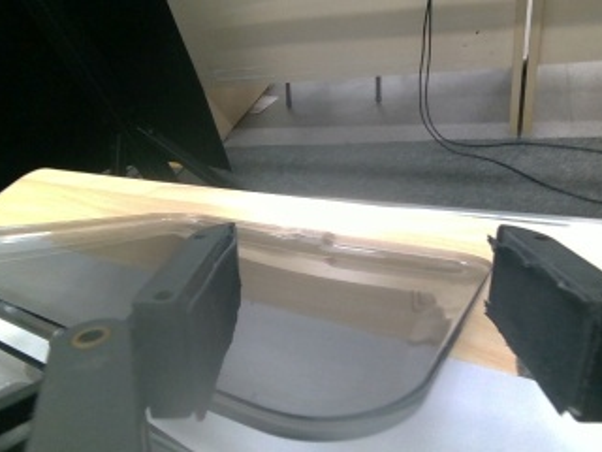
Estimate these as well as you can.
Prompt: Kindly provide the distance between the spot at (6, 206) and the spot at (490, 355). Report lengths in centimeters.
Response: approximately 47.0 centimeters

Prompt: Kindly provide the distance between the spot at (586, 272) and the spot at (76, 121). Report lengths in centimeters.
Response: approximately 150.1 centimeters

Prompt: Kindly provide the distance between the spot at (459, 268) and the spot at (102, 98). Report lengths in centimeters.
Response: approximately 135.3 centimeters

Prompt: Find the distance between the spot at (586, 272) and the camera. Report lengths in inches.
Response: approximately 2.8 inches

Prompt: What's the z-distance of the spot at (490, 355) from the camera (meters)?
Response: approximately 0.177 meters

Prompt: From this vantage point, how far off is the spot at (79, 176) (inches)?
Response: approximately 17.4 inches

